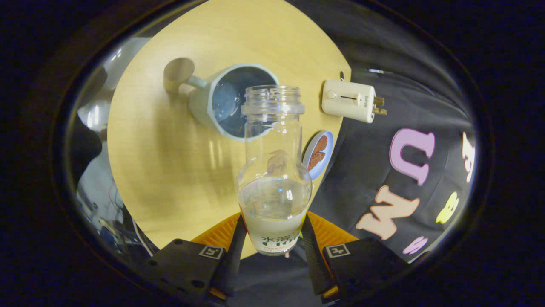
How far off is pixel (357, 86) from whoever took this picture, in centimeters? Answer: That's 30.1 centimeters.
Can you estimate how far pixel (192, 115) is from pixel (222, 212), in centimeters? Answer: They're about 25.1 centimeters apart.
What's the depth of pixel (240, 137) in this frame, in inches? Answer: It's 5.6 inches away.
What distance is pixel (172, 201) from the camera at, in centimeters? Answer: That's 20.1 centimeters.
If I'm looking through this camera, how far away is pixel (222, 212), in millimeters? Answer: About 296 millimeters.
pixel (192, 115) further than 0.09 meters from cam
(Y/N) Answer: Y
